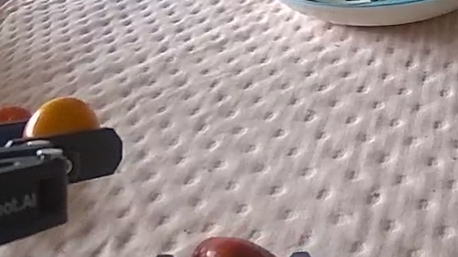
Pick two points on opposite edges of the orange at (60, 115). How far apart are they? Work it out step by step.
Actual span ≈ 2.7 cm
Endpoints: (28, 120), (93, 111)
Span in pixels = √((93 - 28)² + (120 - 111)²) = 66 px
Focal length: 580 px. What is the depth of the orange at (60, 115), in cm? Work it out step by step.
Depth = focal length × actual span / span in pixels = 580 × 2.7 / 66 = 23.7 cm
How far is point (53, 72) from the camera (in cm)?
46.5
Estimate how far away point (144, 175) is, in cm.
33.2
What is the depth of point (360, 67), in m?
0.369
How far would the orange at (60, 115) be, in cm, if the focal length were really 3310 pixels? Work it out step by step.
Depth = focal length × actual span / span in pixels = 3310 × 2.7 / 66 = 135.4 cm
